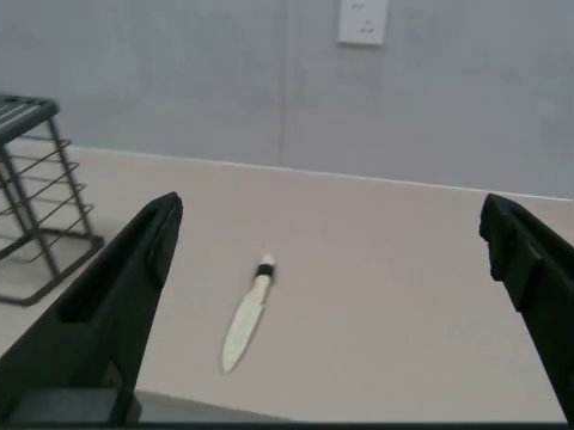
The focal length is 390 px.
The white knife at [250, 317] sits 45.1cm from the camera.
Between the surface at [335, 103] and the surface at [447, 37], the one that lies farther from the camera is the surface at [335, 103].
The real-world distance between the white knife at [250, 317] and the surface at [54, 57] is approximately 82.1cm.
